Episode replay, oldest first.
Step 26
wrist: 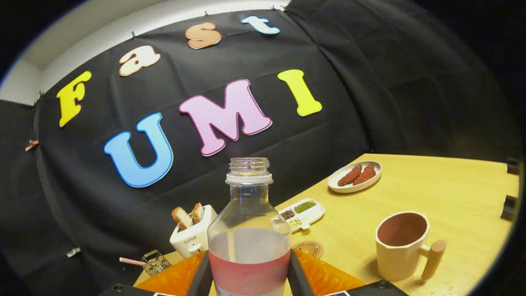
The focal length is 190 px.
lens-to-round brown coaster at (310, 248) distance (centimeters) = 35.0
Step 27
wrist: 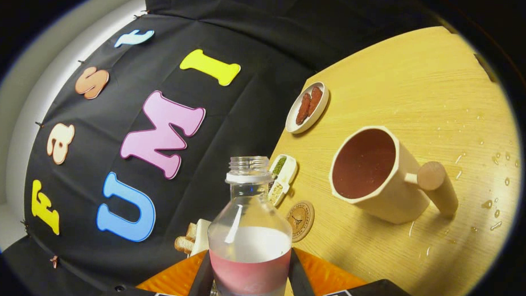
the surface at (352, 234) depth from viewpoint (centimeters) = 22.7
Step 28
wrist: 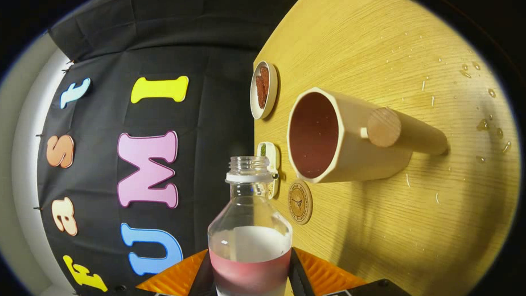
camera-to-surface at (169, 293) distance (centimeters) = 5.9
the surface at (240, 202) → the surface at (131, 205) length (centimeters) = 76.5
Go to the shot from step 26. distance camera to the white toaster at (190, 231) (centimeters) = 35.8
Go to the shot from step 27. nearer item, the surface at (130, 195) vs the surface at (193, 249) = surface at (193, 249)
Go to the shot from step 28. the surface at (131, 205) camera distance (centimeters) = 61.0
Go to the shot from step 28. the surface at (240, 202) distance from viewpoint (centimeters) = 11.4
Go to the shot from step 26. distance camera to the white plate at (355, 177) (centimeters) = 60.9
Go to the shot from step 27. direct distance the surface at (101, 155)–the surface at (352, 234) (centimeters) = 92.8
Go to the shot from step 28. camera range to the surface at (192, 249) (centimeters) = 63.1
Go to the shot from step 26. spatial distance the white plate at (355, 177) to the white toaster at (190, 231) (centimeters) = 56.5
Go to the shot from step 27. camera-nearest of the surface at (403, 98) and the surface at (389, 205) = surface at (389, 205)
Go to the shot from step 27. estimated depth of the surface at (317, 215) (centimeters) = 31.9
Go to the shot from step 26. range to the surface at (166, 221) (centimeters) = 63.9
